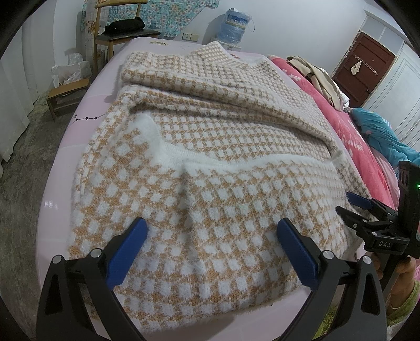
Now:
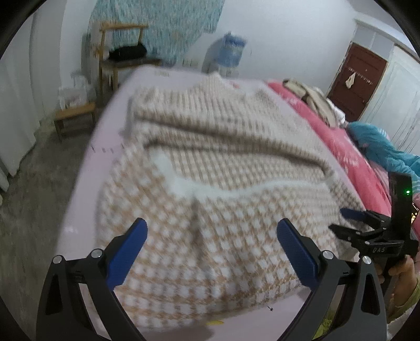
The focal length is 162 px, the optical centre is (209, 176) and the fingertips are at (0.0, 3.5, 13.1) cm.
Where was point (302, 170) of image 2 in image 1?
[308, 145]
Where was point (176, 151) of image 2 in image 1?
[167, 116]
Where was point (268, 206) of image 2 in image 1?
[273, 184]
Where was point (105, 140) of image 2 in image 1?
[90, 108]
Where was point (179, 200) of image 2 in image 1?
[165, 172]
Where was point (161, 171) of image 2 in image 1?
[145, 137]
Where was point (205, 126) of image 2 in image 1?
[201, 88]
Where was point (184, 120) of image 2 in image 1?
[178, 81]
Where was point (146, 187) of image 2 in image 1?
[125, 157]
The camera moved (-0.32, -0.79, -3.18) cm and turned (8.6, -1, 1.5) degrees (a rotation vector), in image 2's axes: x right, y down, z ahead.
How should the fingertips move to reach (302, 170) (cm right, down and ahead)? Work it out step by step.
In image 1: (308, 145)
Lens distortion: too large to triangulate
Estimated depth ≈ 27.4 cm
Right of the camera ≈ 17.7 cm
Down from the camera ≈ -1.2 cm
Offset = (right, down, depth) - fingertips = (17.7, -1.2, 27.4) - (0.0, 3.5, 13.1) = (17.7, -4.7, 14.3) cm
Between the fingers? no
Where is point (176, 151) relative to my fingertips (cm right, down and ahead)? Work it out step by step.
In image 1: (167, 116)
Lens distortion: small
With the camera's turn undone = (167, 116) rotated by (-8.6, 1, -1.5) degrees = (171, 144)
Disparity in y = 144 - 151 = -7 px, too small to triangulate
Estimated depth ≈ 21.6 cm
Right of the camera = (x - centre x) × depth / focal length = (176 - 209) × 21.6 / 162 = -4.4 cm
Down from the camera = (y - centre y) × depth / focal length = (151 - 176) × 21.6 / 162 = -3.3 cm
Offset = (right, down, depth) - fingertips = (-4.4, -3.3, 21.6) - (0.0, 3.5, 13.1) = (-4.4, -6.8, 8.5) cm
Between the fingers? no
